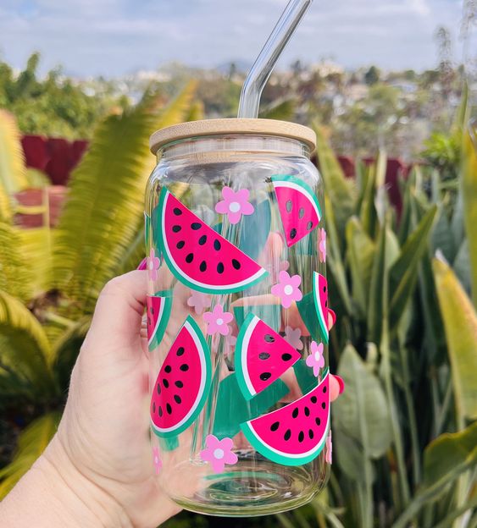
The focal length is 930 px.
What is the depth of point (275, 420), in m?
0.369
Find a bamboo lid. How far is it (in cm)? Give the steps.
Location: (232, 130)
Edges: (152, 134), (312, 130)
Size in the image = sqrt((312 - 152)^2 + (134 - 130)^2) = 160 px
Actual size: about 6.0 cm
Depth = focal length * actual size / size in the image = 930 * 6.0 / 160 = 34.9 cm
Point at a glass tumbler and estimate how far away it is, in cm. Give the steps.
Location: (236, 316)
Edges: (233, 119), (243, 515)
Size in the image = sqrt((243 - 233)^2 + (515 - 119)^2) = 396 px
Actual size: about 15.8 cm
Depth = focal length * actual size / size in the image = 930 * 15.8 / 396 = 37.1 cm
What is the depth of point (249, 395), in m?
0.363
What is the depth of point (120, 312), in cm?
42.8
